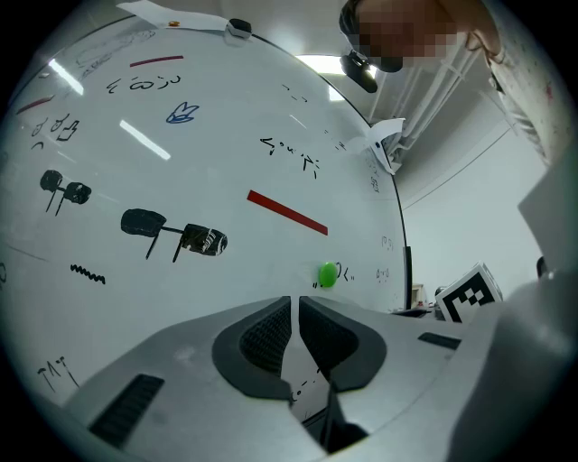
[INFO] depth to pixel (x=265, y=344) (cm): 6.9
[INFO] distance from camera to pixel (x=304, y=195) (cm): 15.8
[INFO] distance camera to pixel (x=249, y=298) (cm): 10.2
